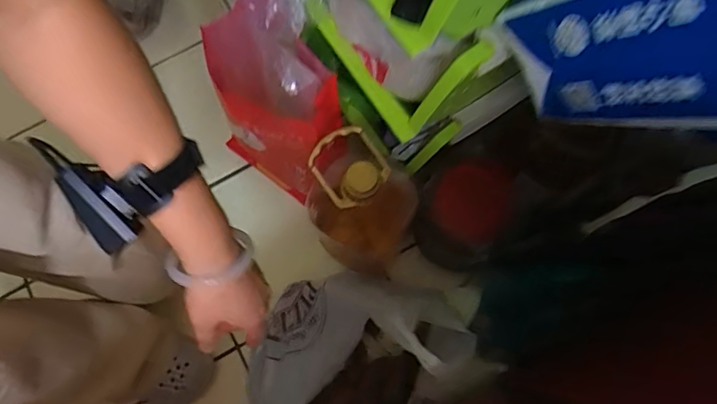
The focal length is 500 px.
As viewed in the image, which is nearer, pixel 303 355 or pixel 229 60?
pixel 229 60

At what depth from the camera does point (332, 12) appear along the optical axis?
2.316ft

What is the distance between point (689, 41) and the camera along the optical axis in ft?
1.233

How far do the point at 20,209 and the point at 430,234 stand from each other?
59.9 centimetres

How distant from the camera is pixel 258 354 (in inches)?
32.81

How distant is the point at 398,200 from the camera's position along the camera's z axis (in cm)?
81.5

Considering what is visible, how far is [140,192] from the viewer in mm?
353

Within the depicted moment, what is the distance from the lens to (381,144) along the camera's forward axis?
89.5 centimetres

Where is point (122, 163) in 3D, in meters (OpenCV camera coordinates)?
(-0.161, -0.026, 0.345)

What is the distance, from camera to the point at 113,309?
0.833 m

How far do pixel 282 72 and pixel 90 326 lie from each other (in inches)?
18.96

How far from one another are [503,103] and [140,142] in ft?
2.015

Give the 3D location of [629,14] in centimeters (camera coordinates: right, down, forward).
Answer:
(21.4, -14.8, 39.8)

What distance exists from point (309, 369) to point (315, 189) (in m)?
0.303

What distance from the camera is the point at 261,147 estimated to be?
843 mm

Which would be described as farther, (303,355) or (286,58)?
(303,355)

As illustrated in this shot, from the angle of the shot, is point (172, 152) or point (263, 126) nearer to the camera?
point (172, 152)

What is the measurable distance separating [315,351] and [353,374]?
0.113 m

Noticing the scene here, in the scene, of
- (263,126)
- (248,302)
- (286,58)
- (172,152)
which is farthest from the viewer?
(263,126)

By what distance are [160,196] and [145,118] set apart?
2.17 inches

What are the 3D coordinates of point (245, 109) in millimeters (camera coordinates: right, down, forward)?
(-154, -126, 690)

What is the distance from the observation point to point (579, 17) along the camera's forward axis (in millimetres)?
437

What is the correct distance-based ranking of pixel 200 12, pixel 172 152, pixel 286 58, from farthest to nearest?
pixel 200 12 → pixel 286 58 → pixel 172 152
